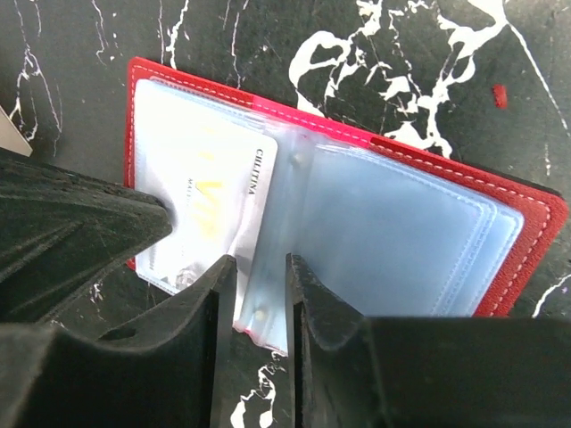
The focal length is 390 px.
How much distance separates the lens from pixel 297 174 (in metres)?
0.132

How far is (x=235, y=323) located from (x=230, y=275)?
40mm

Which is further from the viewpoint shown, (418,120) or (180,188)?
(180,188)

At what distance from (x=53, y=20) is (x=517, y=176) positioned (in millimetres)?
194

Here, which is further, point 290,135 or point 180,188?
point 180,188

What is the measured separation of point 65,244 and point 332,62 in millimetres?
108

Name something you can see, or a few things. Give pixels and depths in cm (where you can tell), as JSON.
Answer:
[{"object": "clear pocket sleeve", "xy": [400, 232]}, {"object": "credit card", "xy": [203, 196], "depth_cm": 15.0}]

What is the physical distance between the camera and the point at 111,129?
176 mm

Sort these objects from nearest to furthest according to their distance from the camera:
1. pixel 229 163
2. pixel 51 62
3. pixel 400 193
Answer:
pixel 400 193
pixel 229 163
pixel 51 62

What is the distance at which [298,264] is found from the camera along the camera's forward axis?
0.132 m

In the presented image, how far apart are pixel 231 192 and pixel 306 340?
81mm

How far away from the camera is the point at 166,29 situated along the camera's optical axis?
0.478 feet

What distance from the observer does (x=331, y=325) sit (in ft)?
0.261

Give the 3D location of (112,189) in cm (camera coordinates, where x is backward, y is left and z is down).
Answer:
(-14.2, 6.4, -0.9)

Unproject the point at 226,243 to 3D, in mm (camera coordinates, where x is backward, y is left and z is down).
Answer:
(-154, 24, 12)

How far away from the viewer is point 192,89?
146 millimetres

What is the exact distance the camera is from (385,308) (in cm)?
13.1

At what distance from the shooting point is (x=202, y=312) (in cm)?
9.0
